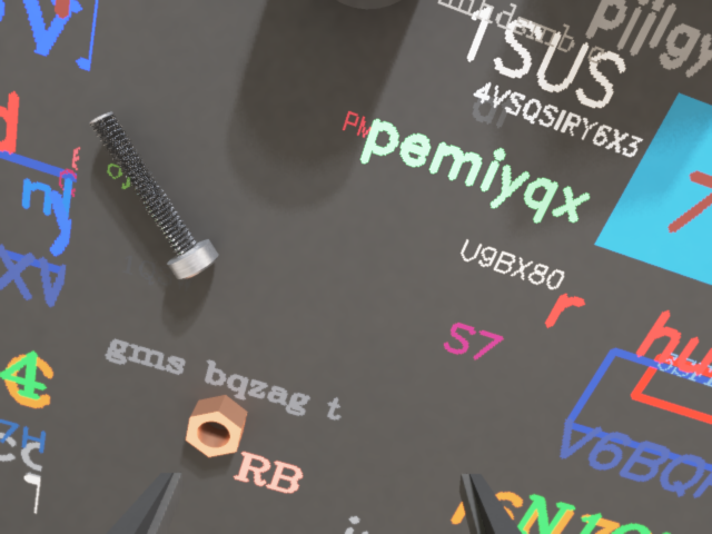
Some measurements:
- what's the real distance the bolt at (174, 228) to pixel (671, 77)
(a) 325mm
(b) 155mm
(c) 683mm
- (b)
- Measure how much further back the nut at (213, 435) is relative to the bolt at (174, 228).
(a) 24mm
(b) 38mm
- (b)
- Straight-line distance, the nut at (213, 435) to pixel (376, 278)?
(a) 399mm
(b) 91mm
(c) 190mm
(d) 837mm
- (b)
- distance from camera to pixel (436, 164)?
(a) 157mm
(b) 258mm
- (a)
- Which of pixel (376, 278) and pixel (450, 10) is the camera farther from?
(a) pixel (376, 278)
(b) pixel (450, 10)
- (a)
